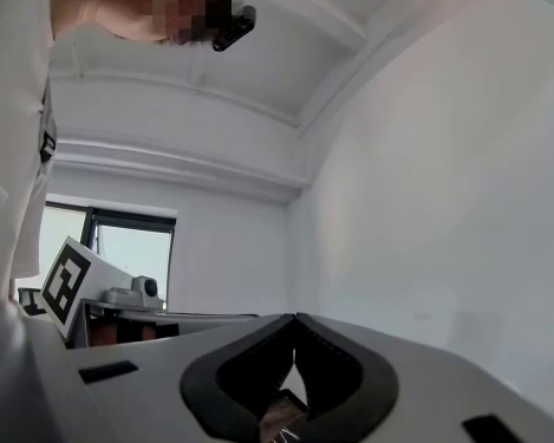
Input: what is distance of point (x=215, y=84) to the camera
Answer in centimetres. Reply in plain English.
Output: I'd say 175 cm.
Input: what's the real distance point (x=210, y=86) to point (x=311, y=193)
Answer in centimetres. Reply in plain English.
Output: Close to 171 cm.
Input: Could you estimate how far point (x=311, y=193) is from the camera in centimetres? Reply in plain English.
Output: 149 cm, roughly.
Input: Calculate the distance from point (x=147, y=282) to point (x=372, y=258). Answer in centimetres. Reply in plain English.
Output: Around 95 cm, point to point.
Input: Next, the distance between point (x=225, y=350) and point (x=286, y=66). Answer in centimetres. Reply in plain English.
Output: Around 226 cm.
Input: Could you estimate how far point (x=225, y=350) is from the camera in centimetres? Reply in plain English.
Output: The camera is 6 cm from point (x=225, y=350).
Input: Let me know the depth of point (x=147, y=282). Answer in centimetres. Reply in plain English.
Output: Approximately 16 cm.
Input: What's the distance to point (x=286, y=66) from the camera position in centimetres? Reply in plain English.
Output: Approximately 156 cm.
